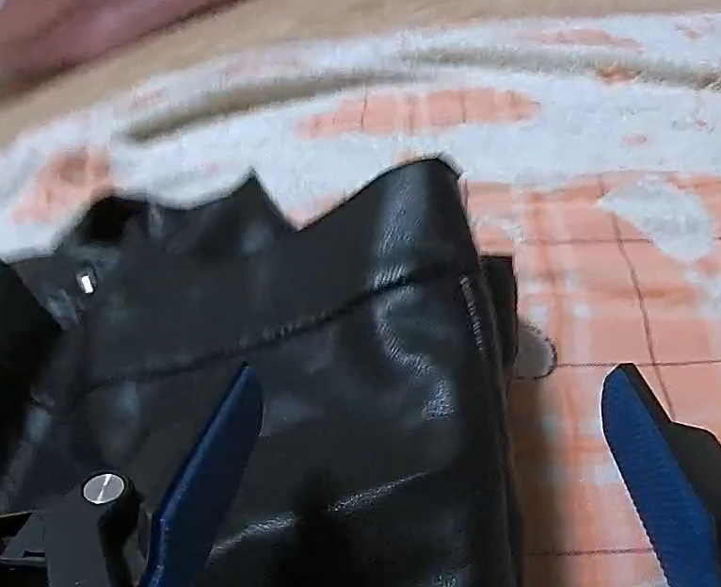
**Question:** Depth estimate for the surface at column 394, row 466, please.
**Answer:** The surface at column 394, row 466 sits about 14.5 cm away.

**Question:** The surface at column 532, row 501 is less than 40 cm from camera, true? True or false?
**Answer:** True.

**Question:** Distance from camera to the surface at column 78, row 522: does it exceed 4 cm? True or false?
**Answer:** True.

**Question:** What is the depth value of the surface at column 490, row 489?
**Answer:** The depth is 13.3 cm.

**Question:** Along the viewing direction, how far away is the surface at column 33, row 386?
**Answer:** Its depth is about 24.2 cm.

